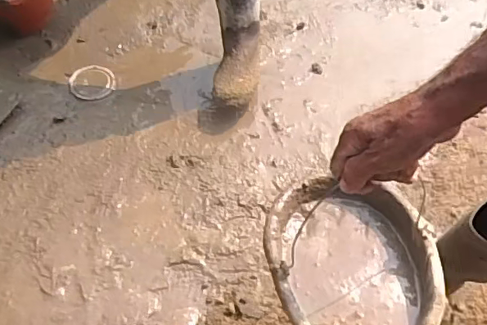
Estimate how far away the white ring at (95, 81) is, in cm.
127.2
